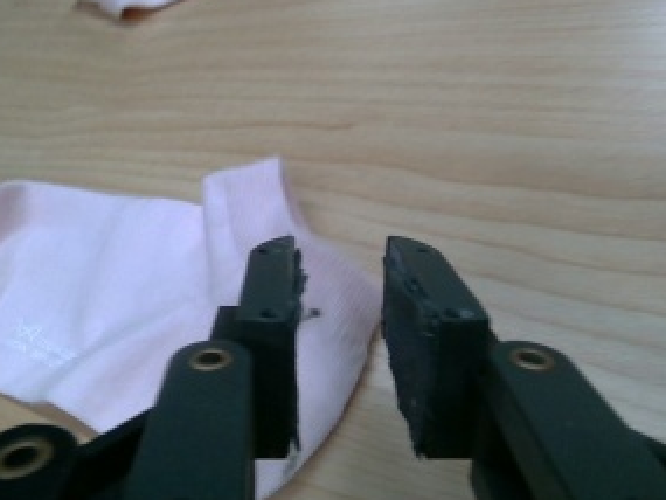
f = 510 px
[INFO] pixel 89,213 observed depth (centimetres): 19.0
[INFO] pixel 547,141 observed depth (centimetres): 14.9
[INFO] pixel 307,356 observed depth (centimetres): 11.6
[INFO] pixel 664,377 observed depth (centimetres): 11.0
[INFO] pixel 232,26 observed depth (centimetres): 23.6
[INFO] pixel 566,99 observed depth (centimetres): 15.5
